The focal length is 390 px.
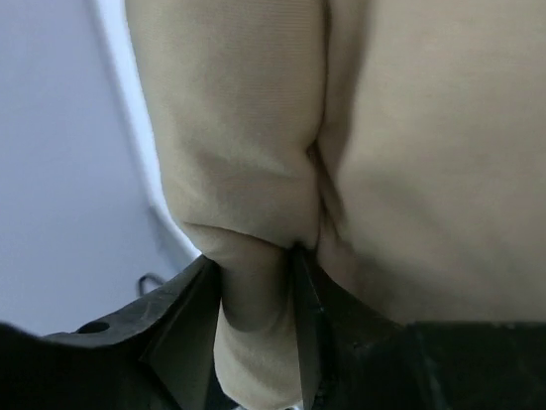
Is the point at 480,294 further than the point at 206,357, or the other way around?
the point at 206,357

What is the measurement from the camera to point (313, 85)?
0.352ft

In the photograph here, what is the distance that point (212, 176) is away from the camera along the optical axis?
0.369 ft

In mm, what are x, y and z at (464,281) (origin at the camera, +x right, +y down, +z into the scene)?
(50, 20, 102)

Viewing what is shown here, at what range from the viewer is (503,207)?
86 mm

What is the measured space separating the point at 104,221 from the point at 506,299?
0.548 meters

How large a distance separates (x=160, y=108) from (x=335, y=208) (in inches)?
2.45

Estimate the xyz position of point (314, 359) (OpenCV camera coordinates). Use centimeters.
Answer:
(0.9, 3.4, 8.6)

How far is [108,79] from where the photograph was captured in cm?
49.5

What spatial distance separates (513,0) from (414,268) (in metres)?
0.070

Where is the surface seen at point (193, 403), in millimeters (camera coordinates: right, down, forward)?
(-21, 53, 104)

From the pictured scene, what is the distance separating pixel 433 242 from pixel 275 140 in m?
0.051

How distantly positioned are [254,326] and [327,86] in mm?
86

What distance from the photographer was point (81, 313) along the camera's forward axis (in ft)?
1.900

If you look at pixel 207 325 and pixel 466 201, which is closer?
pixel 466 201

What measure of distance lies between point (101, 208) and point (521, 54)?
55.5 cm

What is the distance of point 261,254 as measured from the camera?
0.127 meters

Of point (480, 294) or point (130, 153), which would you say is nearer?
point (480, 294)

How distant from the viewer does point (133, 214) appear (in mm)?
571

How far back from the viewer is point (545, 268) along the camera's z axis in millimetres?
82

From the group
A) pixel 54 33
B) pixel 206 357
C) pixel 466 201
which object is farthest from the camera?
pixel 54 33

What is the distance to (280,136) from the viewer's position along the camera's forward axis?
0.110m

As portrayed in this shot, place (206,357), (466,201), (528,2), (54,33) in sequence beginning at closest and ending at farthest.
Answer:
1. (528,2)
2. (466,201)
3. (206,357)
4. (54,33)
